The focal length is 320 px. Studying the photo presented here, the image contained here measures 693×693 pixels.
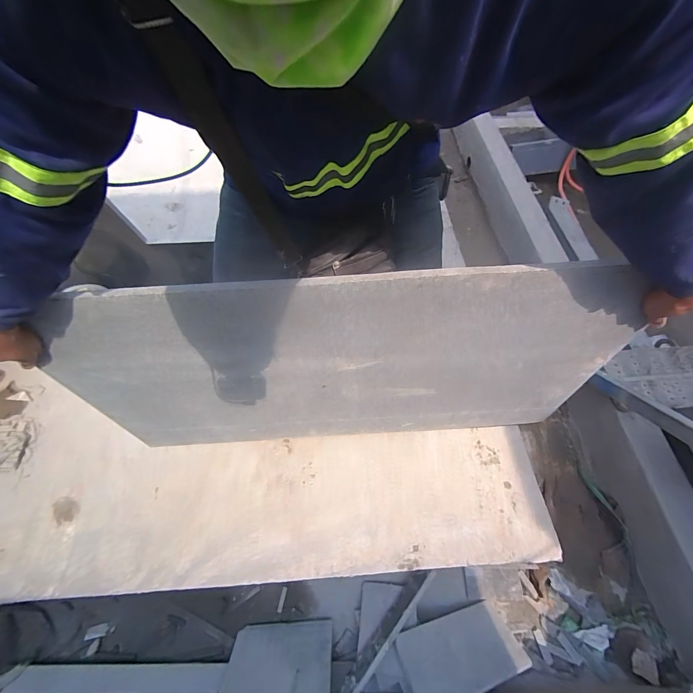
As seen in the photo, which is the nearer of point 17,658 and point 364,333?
point 364,333

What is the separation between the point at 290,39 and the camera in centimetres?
13.1

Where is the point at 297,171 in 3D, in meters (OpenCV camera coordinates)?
(-0.053, -0.190, 0.348)

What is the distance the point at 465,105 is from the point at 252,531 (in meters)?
1.05

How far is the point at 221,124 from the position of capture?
9.93 inches

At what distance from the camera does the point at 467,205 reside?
184.2 centimetres

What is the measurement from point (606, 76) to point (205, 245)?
0.94 metres

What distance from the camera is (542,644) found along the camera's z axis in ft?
3.03

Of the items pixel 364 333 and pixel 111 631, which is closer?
pixel 364 333

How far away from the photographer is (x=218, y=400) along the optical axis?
2.432 ft

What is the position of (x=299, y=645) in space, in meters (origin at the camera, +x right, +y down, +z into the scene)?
(-0.130, 0.831, 0.890)

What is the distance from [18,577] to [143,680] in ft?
1.50

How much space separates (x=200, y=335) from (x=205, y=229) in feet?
4.28

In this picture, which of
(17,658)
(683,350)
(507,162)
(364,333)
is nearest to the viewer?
(364,333)

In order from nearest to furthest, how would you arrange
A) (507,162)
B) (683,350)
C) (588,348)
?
(588,348) → (683,350) → (507,162)

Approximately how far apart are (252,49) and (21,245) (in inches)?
14.76

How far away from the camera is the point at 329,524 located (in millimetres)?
929

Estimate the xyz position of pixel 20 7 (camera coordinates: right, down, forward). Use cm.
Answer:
(-17.4, -18.1, 17.1)

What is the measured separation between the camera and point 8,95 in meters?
0.21

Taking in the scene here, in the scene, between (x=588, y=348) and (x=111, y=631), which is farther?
(x=111, y=631)

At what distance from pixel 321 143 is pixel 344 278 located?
20.3cm

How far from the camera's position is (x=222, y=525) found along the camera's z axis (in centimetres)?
93.0

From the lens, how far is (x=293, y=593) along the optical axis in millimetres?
993
